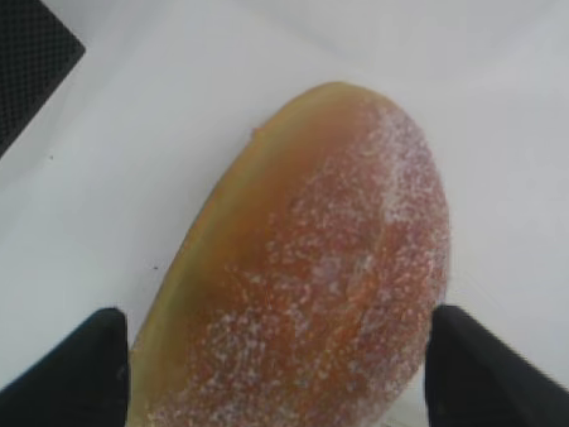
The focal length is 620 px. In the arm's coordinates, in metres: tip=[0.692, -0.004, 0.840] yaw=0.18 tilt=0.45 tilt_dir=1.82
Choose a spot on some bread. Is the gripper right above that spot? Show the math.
Bread: at (303, 298)
Where the gripper would land: (278, 339)
Gap right in the image ≈ 0.006 m
Gap up in the image ≈ 0.009 m
Image right, in the arm's axes = (cos(yaw), sin(yaw)) = (cos(0.18), sin(0.18)) = (0.984, 0.179)
Image up, in the arm's axes = (-sin(yaw), cos(yaw)) = (-0.179, 0.984)
Move = gap right * image right + gap up * image up = 0.006 * (0.984, 0.179) + 0.009 * (-0.179, 0.984) = (0.004, 0.010) m
New position = tip + move = (0.692, -0.004) + (0.004, 0.010) = (0.696, 0.006) m
Distance to move = sqrt(0.004^2 + 0.010^2) = 0.011 m
Lined up (within 0.02 m)? 0.011 < 0.02, so yes
